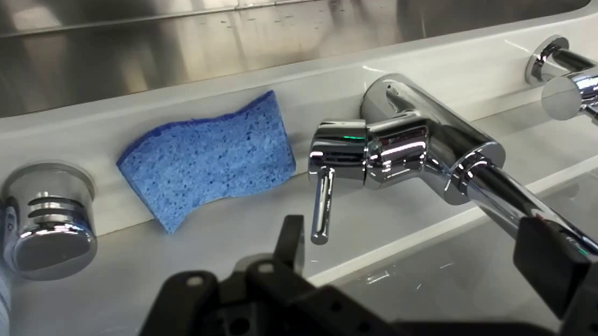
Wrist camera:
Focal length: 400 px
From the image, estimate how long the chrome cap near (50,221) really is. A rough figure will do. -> 7 centimetres
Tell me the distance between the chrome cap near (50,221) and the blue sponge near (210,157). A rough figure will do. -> 10 centimetres
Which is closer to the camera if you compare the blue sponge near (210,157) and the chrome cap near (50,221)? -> the chrome cap
